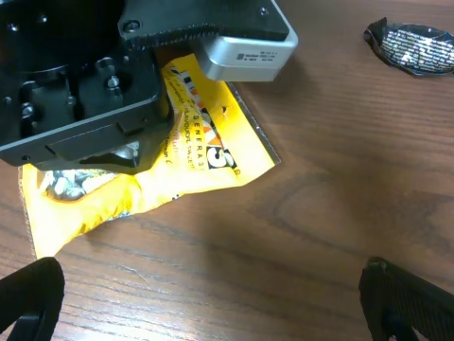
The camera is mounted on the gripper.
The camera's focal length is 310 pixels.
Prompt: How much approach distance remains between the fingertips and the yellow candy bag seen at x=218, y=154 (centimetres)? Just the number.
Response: 10.6

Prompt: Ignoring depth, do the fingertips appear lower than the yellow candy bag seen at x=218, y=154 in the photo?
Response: yes

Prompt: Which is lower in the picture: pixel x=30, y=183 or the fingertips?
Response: the fingertips

